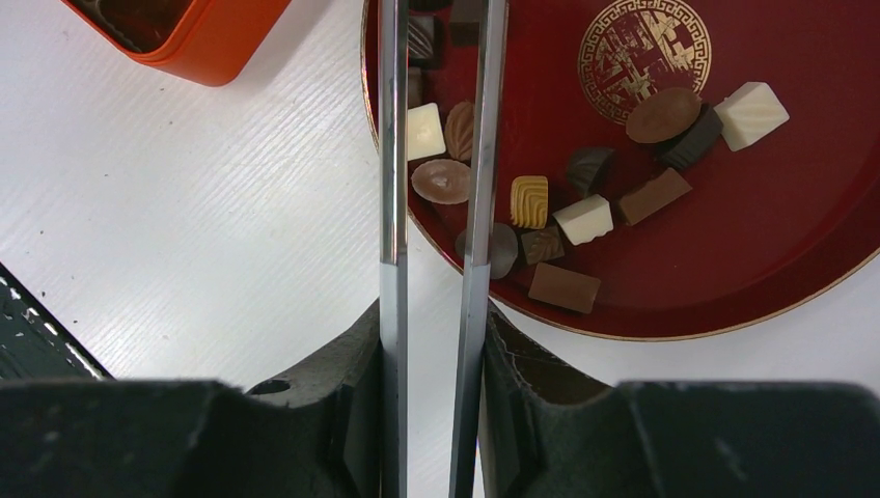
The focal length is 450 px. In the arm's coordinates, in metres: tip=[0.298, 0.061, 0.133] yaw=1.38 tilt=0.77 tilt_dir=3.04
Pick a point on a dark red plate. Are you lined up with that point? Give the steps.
Dark red plate: at (771, 230)
Going straight down, the gripper lands at: (450, 258)
Error right in the picture ≈ 0.180 m
Error up in the picture ≈ 0.015 m
Picture right, in the arm's axes = (cos(yaw), sin(yaw)) = (cos(1.38), sin(1.38)) = (0.190, 0.982)
Picture up, in the arm's axes = (-sin(yaw), cos(yaw)) = (-0.982, 0.190)
Move = error right × picture right + error up × picture up = 0.180 × (0.190, 0.982) + 0.015 × (-0.982, 0.190) = (0.019, 0.180) m
Goal = tip + move = (0.298, 0.061) + (0.019, 0.180) = (0.317, 0.241) m
Distance to move = √(0.019² + 0.180²) = 0.181 m
Lined up (within 0.02 m)? 0.181 ≥ 0.02, so no
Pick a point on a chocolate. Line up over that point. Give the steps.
Chocolate: at (567, 289)
Going straight down, the gripper lands at: (450, 258)
Error right in the picture ≈ 0.065 m
Error up in the picture ≈ -0.017 m
Picture right, in the arm's axes = (cos(yaw), sin(yaw)) = (cos(1.38), sin(1.38)) = (0.190, 0.982)
Picture up, in the arm's axes = (-sin(yaw), cos(yaw)) = (-0.982, 0.190)
Move = error right × picture right + error up × picture up = 0.065 × (0.190, 0.982) + (-0.017) × (-0.982, 0.190) = (0.029, 0.061) m
Goal = tip + move = (0.298, 0.061) + (0.029, 0.061) = (0.327, 0.122) m
Distance to move = √(0.029² + 0.061²) = 0.068 m
Already lined up (within 0.02 m)? 0.068 ≥ 0.02, so no
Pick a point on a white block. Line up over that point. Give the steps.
White block: at (752, 113)
Going straight down, the gripper lands at: (450, 258)
Error right in the picture ≈ 0.154 m
Error up in the picture ≈ 0.077 m
Picture right, in the arm's axes = (cos(yaw), sin(yaw)) = (cos(1.38), sin(1.38)) = (0.190, 0.982)
Picture up, in the arm's axes = (-sin(yaw), cos(yaw)) = (-0.982, 0.190)
Move = error right × picture right + error up × picture up = 0.154 × (0.190, 0.982) + 0.077 × (-0.982, 0.190) = (-0.046, 0.166) m
Goal = tip + move = (0.298, 0.061) + (-0.046, 0.166) = (0.252, 0.227) m
Distance to move = √((-0.046)² + 0.166²) = 0.172 m
Already lined up (within 0.02 m)? 0.172 ≥ 0.02, so no
